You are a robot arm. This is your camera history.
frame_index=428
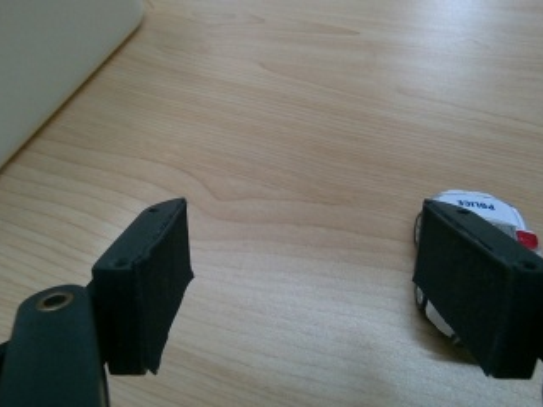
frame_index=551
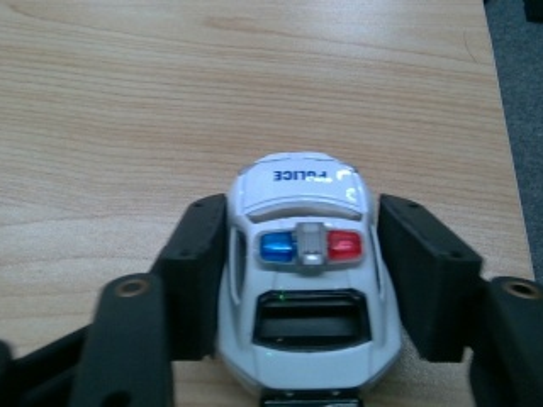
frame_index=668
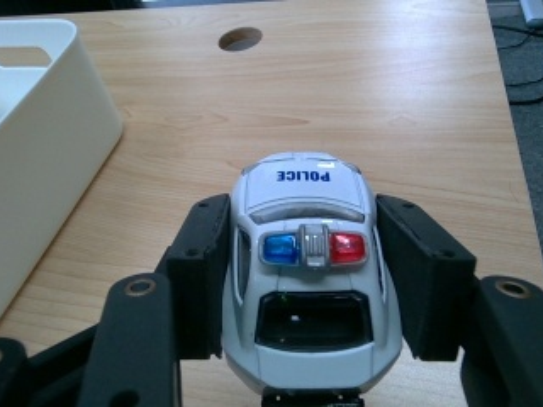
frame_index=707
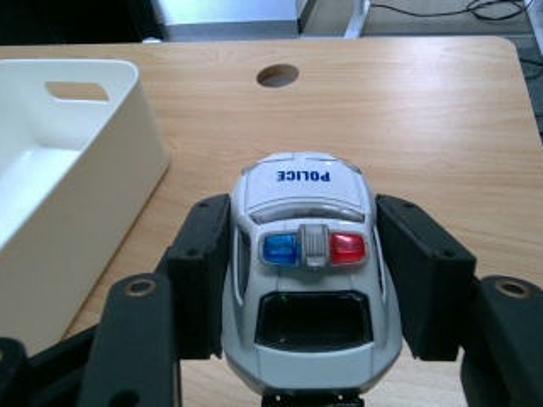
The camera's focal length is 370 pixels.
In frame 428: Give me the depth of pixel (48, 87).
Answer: 0.220 meters.
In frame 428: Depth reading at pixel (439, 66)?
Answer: 0.234 meters.
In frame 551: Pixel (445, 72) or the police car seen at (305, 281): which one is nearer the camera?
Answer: The police car seen at (305, 281).
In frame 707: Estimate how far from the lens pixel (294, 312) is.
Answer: 0.079 meters.
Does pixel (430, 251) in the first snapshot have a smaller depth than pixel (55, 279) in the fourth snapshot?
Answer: Yes.
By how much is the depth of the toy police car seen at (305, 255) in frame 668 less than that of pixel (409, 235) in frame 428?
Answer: 0.093 meters.
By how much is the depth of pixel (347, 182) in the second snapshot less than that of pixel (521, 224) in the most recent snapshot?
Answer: 0.165 meters.
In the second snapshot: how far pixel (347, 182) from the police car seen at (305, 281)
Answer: 0.027 meters.
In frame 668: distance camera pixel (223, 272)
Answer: 0.085 meters.
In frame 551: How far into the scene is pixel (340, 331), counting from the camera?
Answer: 0.075 meters.
